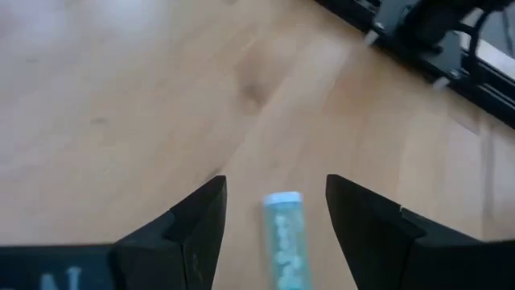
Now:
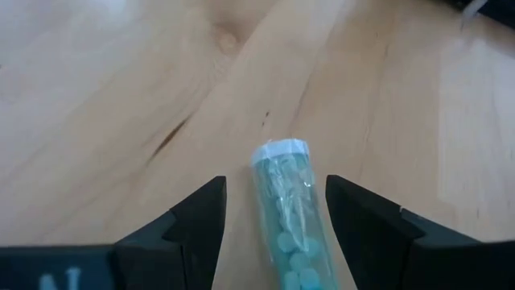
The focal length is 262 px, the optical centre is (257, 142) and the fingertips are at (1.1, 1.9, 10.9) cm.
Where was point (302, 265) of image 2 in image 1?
[291, 276]
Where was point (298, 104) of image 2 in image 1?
[299, 157]
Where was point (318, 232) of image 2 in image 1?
[303, 255]
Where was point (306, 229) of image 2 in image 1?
[296, 250]
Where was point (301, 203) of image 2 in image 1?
[294, 236]
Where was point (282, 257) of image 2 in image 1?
[278, 268]
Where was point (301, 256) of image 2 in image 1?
[290, 268]
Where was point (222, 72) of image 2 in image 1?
[247, 129]
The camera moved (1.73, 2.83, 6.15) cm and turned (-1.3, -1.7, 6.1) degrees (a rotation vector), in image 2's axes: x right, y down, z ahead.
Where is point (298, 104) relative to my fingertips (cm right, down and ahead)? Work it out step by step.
In image 1: (299, 157)
Lens distortion: small
With the camera's turn undone = (299, 157) rotated by (1.3, 1.7, -6.1) degrees = (308, 146)
Disparity in y = 146 - 104 = 42 px
Pixels from centre = 146 - 142 = 4 px
Depth = (focal length × move down - pixels from centre × move ahead) / disparity = (262 × 2.83 - 4 × 6.15) / 42 = (741.46 - 24.6) / 42 = 716.86 / 42 = 17.1 cm
Right of the camera = (x - centre x) × depth / focal length = (298 - 257) × 17.1 / 262 = 2.7 cm
Down from the camera = (y - centre y) × depth / focal length = (104 - 142) × 17.1 / 262 = -2.5 cm
Offset = (right, down, depth) - fingertips = (2.7, -2.5, 17.1) - (1.1, 1.9, 10.9) = (1.6, -4.4, 6.2) cm
Would the fingertips close on that exact spot? no
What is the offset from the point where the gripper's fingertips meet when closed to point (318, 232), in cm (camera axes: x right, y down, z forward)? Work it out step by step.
In image 1: (303, 255)
Lens distortion: small
With the camera's turn undone = (303, 255) rotated by (1.3, 1.7, -6.1) degrees = (322, 243)
Disparity in y = 243 - 232 = 11 px
Pixels from centre = 243 - 142 = 101 px
Depth = (focal length × move down - pixels from centre × move ahead) / disparity = (262 × 2.83 - 101 × 6.15) / 11 = (741.46 - 621.15) / 11 = 120.31 / 11 = 10.9 cm
Right of the camera = (x - centre x) × depth / focal length = (318 - 257) × 10.9 / 262 = 2.5 cm
Down from the camera = (y - centre y) × depth / focal length = (232 - 142) × 10.9 / 262 = 3.7 cm
Offset = (right, down, depth) - fingertips = (2.5, 3.7, 10.9) - (1.1, 1.9, 10.9) = (1.4, 1.8, 0.0) cm
Would the fingertips close on that exact spot? maybe
